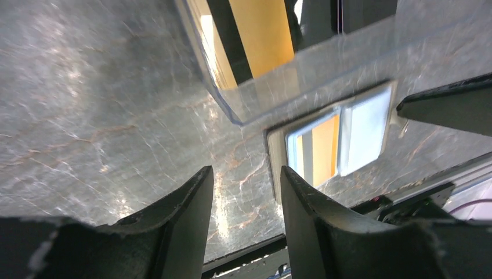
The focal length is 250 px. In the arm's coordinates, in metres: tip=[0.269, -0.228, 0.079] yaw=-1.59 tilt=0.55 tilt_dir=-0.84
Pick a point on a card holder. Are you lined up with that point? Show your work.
Card holder: pixel (339, 140)
Spot straight below the gripper: (211, 123)
Error right in the picture ≈ 0.135 m
Error up in the picture ≈ -0.043 m
Picture right, in the arm's axes = (cos(yaw), sin(yaw)) = (cos(-1.59), sin(-1.59)) = (-0.019, -1.000)
Picture up, in the arm's axes = (-sin(yaw), cos(yaw)) = (1.000, -0.019)
Move = error right × picture right + error up × picture up = 0.135 × (-0.019, -1.000) + (-0.043) × (1.000, -0.019) = (-0.046, -0.134) m
Target = tip + move = (0.269, -0.228) + (-0.046, -0.134) = (0.223, -0.362) m
Length of the move = √((-0.046)² + (-0.134)²) = 0.142 m
Lined up (within 0.02 m)? 0.142 ≥ 0.02, so no
